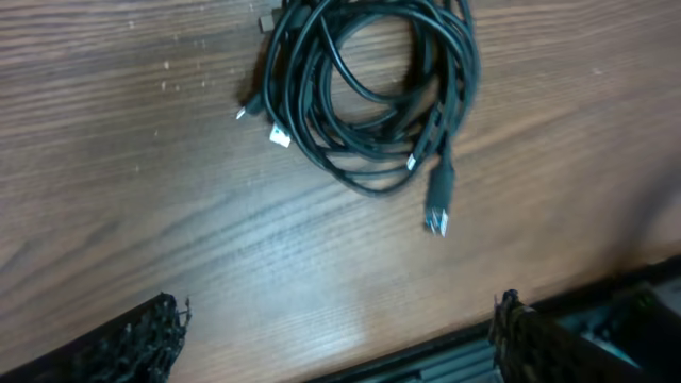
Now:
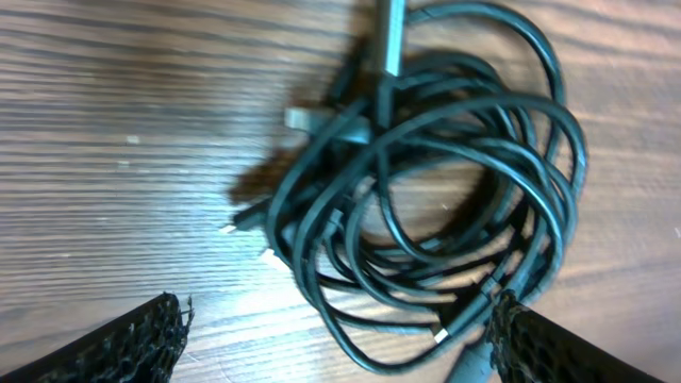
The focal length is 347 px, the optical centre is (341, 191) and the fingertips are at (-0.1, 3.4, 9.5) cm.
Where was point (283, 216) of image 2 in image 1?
[274, 95]
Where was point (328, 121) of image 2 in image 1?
[282, 16]
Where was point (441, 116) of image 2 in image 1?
out of view
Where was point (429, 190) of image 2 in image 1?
[379, 68]
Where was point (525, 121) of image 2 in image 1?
out of view
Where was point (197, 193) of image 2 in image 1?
[215, 101]
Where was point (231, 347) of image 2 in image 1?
[268, 240]
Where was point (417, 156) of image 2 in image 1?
[350, 20]
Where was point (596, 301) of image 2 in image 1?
[553, 151]
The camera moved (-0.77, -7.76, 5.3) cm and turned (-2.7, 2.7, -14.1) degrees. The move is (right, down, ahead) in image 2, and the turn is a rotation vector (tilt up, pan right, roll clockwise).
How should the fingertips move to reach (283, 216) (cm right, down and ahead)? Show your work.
In image 1: (274, 95)
Lens distortion: small
With the camera's turn undone = (274, 95) rotated by (2.7, -2.7, 14.1) degrees = (284, 61)
Parallax in y = 61 - 216 = -155 px
Pixels from centre = 61 - 191 = -130 px
Depth = (focal length · move down - pixels from centre · move ahead) / parallax = (347 · (-7.76) - (-130) · 5.3) / (-155) = (-2692.72 - (-689)) / (-155) = -2003.72 / (-155) = 12.9 cm
Right of the camera = (x - centre x) · depth / focal length = (283 - 341) · 12.9 / 347 = -2.2 cm
Down from the camera = (y - centre y) · depth / focal length = (216 - 191) · 12.9 / 347 = 0.9 cm
Offset = (right, down, depth) - fingertips = (-2.2, 0.9, 12.9) - (-0.1, 3.4, 9.5) = (-2.1, -2.5, 3.4) cm
Between the fingers? no
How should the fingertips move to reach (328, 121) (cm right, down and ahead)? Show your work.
In image 1: (282, 16)
Lens distortion: small
With the camera's turn undone = (282, 16) rotated by (2.7, -2.7, 14.1) degrees = (312, -18)
Parallax in y = -18 - 121 = -139 px
Pixels from centre = -18 - 191 = -209 px
Depth = (focal length · move down - pixels from centre · move ahead) / parallax = (347 · (-7.76) - (-209) · 5.3) / (-139) = (-2692.72 - (-1107.7)) / (-139) = -1585.02 / (-139) = 11.4 cm
Right of the camera = (x - centre x) · depth / focal length = (328 - 341) · 11.4 / 347 = -0.4 cm
Down from the camera = (y - centre y) · depth / focal length = (121 - 191) · 11.4 / 347 = -2.3 cm
Offset = (right, down, depth) - fingertips = (-0.4, -2.3, 11.4) - (-0.1, 3.4, 9.5) = (-0.3, -5.7, 1.9) cm
Between the fingers? no
